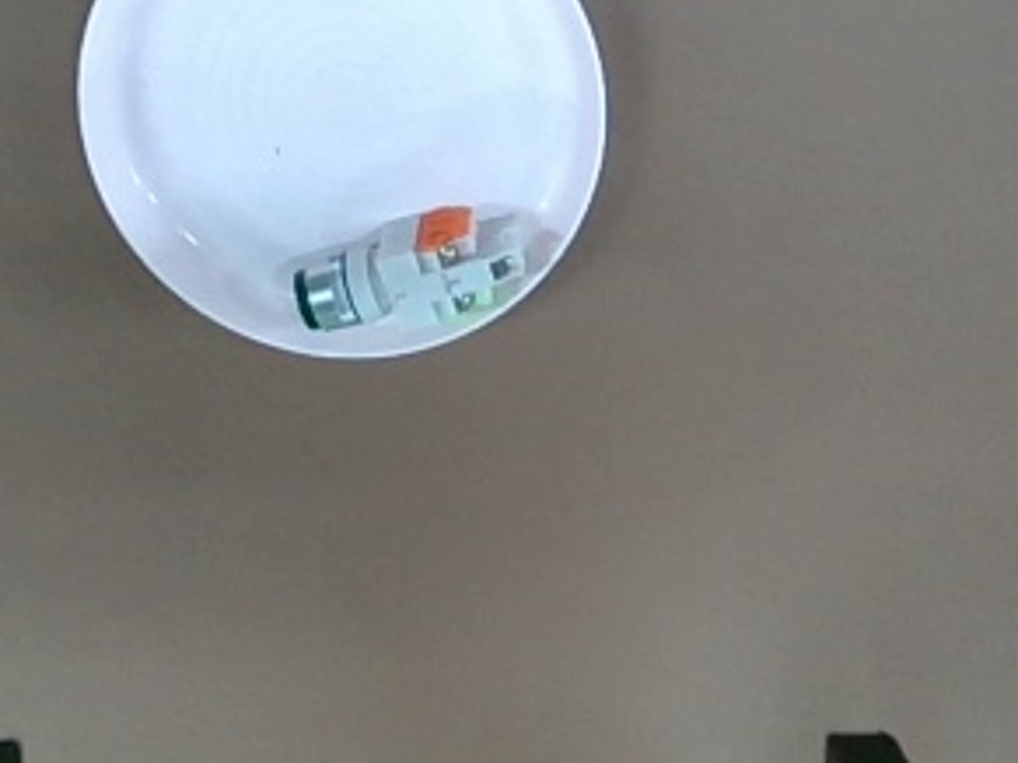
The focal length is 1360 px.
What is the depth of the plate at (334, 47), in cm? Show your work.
Real size ≈ 18.3 cm
Edges: (78, 101), (603, 101)
Size in pixels = 603 - 78 = 525 px
Depth = focal length * real size / size in pixels = 1360 * 18.3 / 525 = 47.4 cm
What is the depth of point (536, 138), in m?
0.484
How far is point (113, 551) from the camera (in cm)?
56.4
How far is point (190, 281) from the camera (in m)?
0.498
